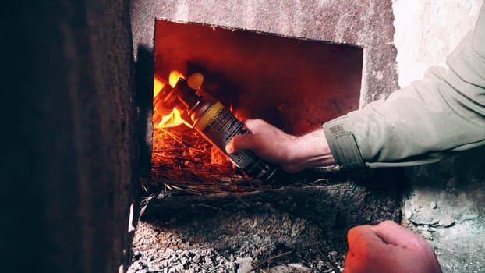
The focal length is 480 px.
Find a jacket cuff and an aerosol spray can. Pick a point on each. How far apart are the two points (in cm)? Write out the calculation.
Jacket cuff: at (343, 143), depth ~ 73.7 cm
Aerosol spray can: at (216, 126), depth ~ 77.4 cm
Offset across the image ~ 19.8 cm
Depth offset = 77.4 - 73.7 = 3.7 cm
Straight-line distance = sqrt(offset across the image**2 + depth offset**2) = sqrt(19.8**2 + 3.7**2) = 20.1 cm
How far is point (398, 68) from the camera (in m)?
0.827
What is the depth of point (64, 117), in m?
0.448
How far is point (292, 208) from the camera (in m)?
0.800
